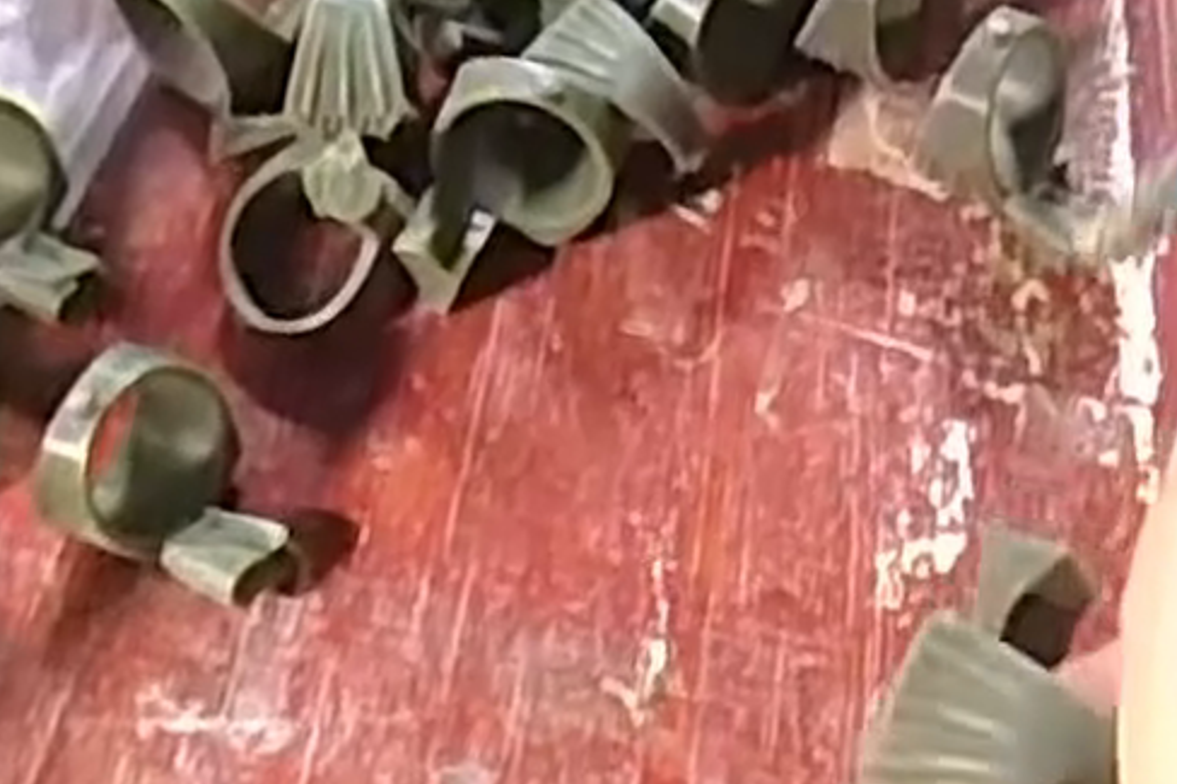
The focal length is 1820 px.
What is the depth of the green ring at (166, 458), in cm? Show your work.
Opposite edges: (39, 445), (301, 562)
Real size ≈ 3.6 cm
Size in the image = √((301 − 39)² + (562 − 445)²) = 287 px
Distance = focal length × real size / size in the image = 1820 × 3.6 / 287 = 22.8 cm
